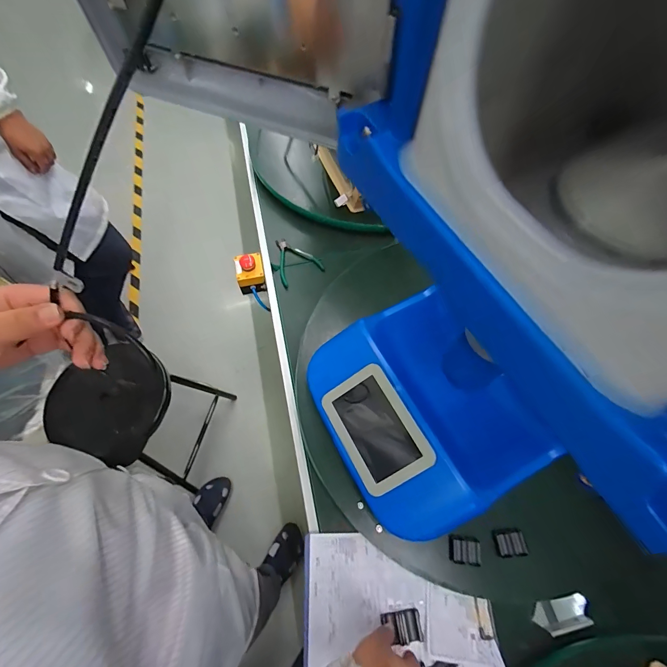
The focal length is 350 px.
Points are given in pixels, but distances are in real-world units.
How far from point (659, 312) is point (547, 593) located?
609mm

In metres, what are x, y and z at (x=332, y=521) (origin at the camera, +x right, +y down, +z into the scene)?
(-0.002, 0.335, 0.619)

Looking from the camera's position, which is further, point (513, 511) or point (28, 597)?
point (513, 511)

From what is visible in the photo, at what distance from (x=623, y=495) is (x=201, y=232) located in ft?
6.864

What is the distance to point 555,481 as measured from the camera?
59.0cm

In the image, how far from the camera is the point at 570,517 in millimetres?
575

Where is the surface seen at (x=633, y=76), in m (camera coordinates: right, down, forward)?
(0.230, -0.198, 0.266)

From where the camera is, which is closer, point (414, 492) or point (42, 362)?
point (414, 492)

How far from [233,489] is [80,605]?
1.095 meters

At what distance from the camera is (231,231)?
198.8 cm

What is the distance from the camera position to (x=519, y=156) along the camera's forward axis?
1.088 ft

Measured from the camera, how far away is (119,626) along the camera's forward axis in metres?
0.262

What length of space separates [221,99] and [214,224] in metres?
1.698

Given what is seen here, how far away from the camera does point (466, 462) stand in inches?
22.46

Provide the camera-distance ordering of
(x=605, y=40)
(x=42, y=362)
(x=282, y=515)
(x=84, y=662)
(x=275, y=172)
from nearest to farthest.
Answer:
(x=84, y=662) → (x=605, y=40) → (x=42, y=362) → (x=275, y=172) → (x=282, y=515)

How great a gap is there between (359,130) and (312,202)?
820mm

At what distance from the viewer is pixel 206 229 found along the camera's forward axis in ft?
6.424

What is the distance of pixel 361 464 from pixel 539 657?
38.3 cm

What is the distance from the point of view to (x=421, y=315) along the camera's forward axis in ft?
2.207

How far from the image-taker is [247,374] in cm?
135.5

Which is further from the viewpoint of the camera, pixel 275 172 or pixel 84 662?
pixel 275 172

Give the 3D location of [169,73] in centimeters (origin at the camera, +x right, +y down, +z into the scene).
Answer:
(-19.1, -30.2, 40.3)

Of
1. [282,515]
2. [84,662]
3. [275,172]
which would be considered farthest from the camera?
[282,515]
